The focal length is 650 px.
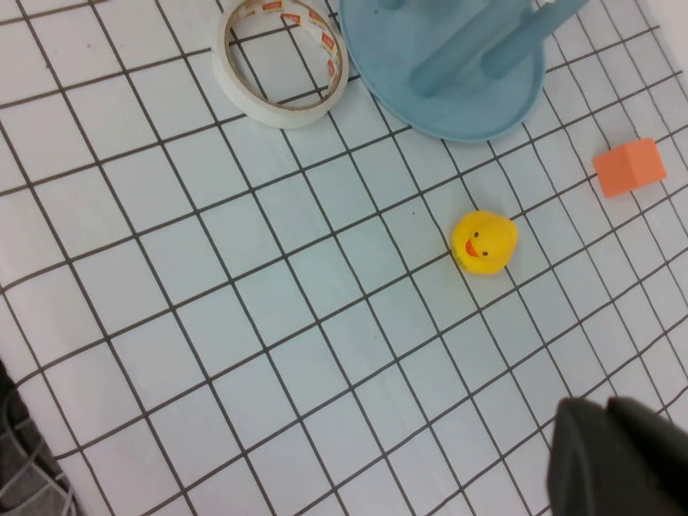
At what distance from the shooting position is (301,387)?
0.411 m

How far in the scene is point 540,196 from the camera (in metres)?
0.528

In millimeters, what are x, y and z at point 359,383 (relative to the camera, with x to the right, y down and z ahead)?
(16, 78, 428)

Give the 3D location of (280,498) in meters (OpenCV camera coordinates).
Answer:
(-0.033, 0.141, 0.393)

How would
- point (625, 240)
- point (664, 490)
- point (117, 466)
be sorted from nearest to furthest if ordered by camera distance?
point (664, 490) < point (117, 466) < point (625, 240)

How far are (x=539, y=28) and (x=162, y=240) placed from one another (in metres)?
0.304

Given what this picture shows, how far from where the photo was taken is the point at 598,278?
537 mm

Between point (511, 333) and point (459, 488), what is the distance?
120 mm

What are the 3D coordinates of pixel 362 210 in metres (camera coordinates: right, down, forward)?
(0.020, -0.039, 0.456)

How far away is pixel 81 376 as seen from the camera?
361 millimetres

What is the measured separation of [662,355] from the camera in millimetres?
550

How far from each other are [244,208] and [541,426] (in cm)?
27.0

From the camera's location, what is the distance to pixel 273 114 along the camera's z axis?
0.425 m

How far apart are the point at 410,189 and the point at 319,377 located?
15.5 centimetres

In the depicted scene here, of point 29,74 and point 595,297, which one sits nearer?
point 29,74

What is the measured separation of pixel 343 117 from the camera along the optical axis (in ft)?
1.521

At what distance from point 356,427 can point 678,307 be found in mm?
329

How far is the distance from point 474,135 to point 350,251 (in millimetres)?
145

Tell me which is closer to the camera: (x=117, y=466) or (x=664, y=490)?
(x=664, y=490)

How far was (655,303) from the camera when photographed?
0.559m

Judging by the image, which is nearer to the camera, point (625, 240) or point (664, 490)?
point (664, 490)

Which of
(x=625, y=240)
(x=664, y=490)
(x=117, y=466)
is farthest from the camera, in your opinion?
(x=625, y=240)

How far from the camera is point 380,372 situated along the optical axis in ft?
1.434
